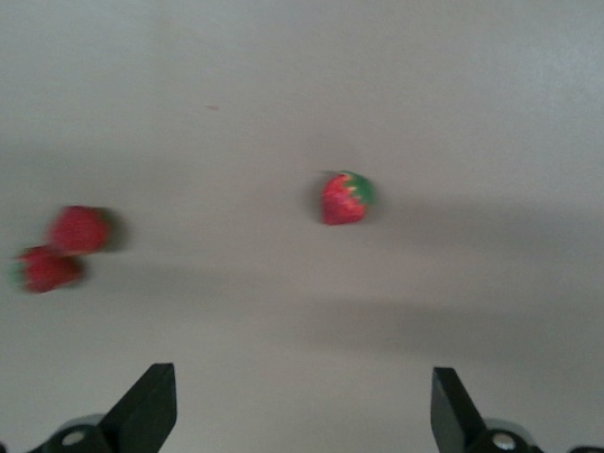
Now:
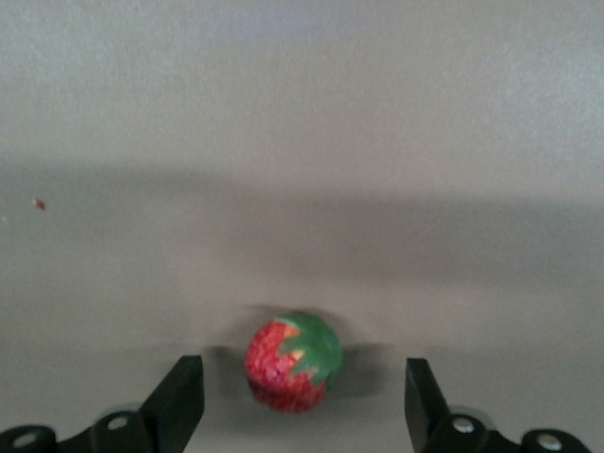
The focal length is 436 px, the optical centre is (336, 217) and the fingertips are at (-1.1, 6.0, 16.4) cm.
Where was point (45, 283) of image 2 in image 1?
[212, 151]
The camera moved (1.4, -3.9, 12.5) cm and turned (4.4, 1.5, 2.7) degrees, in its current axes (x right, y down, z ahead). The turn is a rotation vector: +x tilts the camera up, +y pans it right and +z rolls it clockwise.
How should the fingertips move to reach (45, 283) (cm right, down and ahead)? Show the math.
Same point in image 1: (212, 151)
Lens distortion: small
Corrected for the turn = (212, 151) rotated by (-4.4, -1.5, -2.7) degrees = (198, 191)
Disparity in x = 198 - 45 = 153 px
Pixels from centre = 198 - 336 = -138 px
Depth = (focal length * move right - pixels from centre * move ahead) / disparity = (436 * 1.4 - (-138) * 12.5) / 153 = (610.4 - (-1725)) / 153 = 2335.4 / 153 = 15.3 cm
Right of the camera ≈ -10.4 cm
Down from the camera ≈ 2.3 cm
Offset = (right, down, depth) - fingertips = (-10.4, 2.3, 15.3) - (-1.1, 6.0, 16.4) = (-9.3, -3.7, -1.1) cm
Between the fingers? no
